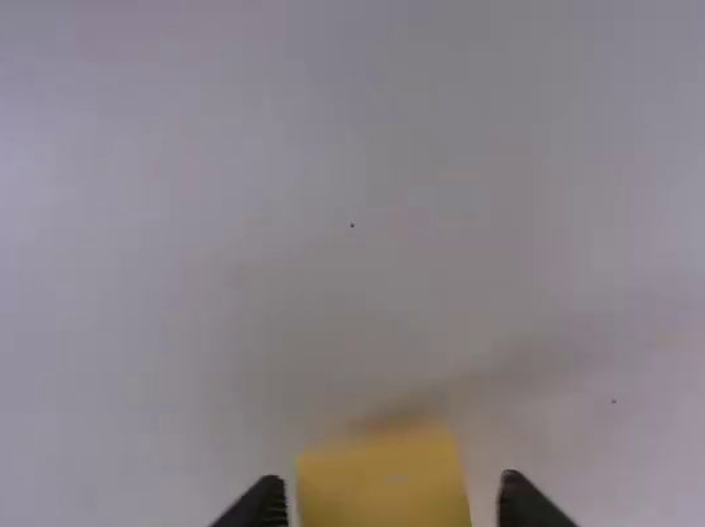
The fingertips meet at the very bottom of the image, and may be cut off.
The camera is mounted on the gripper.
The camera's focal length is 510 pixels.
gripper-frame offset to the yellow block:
Left 0.2 cm / up 0.7 cm / back 0.6 cm.
